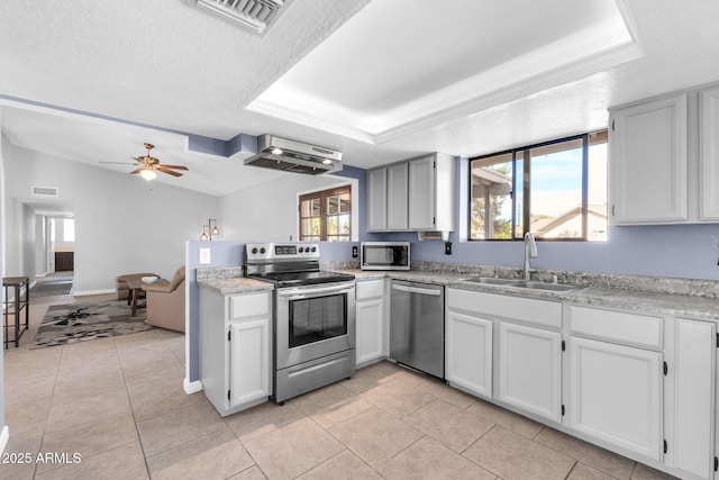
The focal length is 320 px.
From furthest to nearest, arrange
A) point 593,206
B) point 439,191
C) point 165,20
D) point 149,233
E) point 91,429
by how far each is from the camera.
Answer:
point 149,233, point 439,191, point 593,206, point 91,429, point 165,20

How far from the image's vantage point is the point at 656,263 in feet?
7.22

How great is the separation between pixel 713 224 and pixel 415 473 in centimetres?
239

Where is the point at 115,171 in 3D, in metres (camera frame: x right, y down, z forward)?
(-5.71, -1.60, 7.43)

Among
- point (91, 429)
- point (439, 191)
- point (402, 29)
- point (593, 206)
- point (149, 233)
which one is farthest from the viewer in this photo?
point (149, 233)

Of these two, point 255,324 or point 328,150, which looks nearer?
point 255,324

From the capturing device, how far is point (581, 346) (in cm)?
197

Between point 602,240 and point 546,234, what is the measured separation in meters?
0.43

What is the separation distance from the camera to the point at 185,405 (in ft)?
8.11

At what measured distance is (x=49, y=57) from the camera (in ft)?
5.39

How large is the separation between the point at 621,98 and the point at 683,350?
4.96ft

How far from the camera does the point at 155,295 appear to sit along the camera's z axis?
4.37 m

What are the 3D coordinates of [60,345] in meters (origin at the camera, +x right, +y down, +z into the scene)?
(-3.51, 1.24, 3.73)

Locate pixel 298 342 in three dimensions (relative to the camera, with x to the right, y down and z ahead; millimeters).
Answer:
(-496, 828, 2574)

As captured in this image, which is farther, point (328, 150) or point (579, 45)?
point (328, 150)

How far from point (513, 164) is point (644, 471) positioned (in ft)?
8.00

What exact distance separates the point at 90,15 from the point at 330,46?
114cm

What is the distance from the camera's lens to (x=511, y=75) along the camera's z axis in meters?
2.07

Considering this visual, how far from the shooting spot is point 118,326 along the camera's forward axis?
4551 mm

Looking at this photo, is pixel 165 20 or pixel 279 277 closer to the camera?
pixel 165 20

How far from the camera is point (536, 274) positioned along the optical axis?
9.08ft

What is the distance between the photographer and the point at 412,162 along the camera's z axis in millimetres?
3455

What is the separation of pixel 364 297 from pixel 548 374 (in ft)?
5.29
